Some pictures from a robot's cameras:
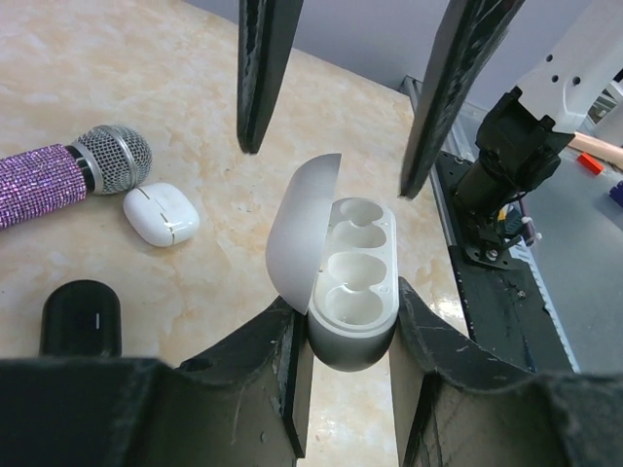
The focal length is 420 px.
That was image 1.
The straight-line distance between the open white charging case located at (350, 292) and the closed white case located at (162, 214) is 0.24 metres.
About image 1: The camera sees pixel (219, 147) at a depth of 0.42 metres.
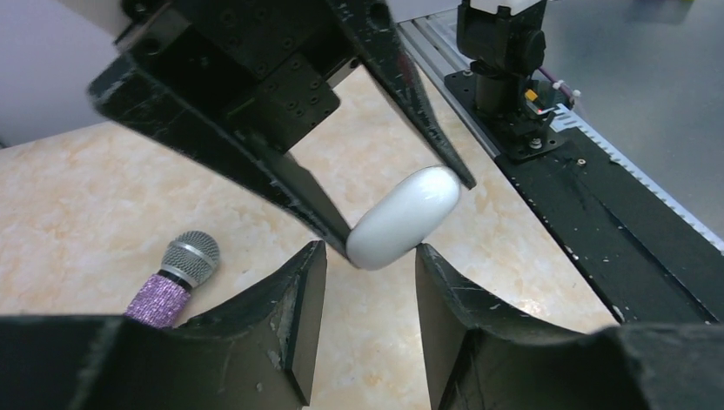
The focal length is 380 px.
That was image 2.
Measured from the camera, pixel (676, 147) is 0.41 metres away.
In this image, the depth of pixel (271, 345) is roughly 0.08 metres.
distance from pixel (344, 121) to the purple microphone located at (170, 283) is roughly 0.31 metres
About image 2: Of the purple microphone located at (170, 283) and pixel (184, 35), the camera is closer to pixel (184, 35).
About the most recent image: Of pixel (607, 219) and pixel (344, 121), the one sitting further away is pixel (344, 121).
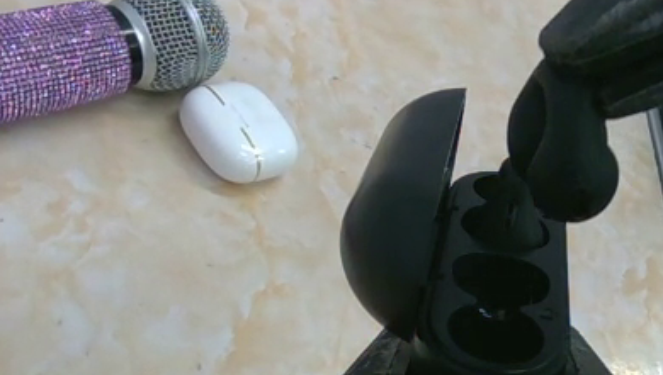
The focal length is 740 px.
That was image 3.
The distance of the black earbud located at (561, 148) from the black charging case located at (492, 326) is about 0.03 metres.
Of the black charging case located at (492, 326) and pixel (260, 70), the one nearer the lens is the black charging case located at (492, 326).
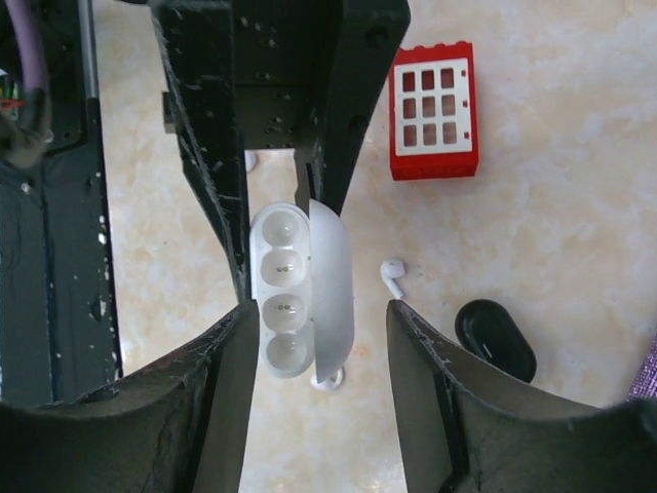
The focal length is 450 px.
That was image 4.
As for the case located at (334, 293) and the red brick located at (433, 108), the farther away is the red brick.
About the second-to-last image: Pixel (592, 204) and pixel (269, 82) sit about 0.34 metres from each other.
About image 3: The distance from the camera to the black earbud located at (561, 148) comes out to 0.09 metres.
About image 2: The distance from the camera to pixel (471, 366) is 0.08 metres.
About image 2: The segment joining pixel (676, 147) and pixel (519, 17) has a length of 0.24 metres.
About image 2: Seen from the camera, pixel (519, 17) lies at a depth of 0.36 metres.
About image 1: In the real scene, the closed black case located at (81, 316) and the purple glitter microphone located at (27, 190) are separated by 0.09 metres, point to point.
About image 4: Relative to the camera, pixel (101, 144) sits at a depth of 0.43 metres.
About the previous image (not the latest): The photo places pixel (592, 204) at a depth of 0.09 metres.
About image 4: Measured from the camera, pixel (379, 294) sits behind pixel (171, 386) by 0.27 metres.
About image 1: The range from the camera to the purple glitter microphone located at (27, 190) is 0.28 metres.
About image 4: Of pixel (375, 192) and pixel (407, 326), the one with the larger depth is pixel (375, 192).
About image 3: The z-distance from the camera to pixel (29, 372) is 0.27 metres.
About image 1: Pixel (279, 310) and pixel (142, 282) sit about 0.22 metres from each other.
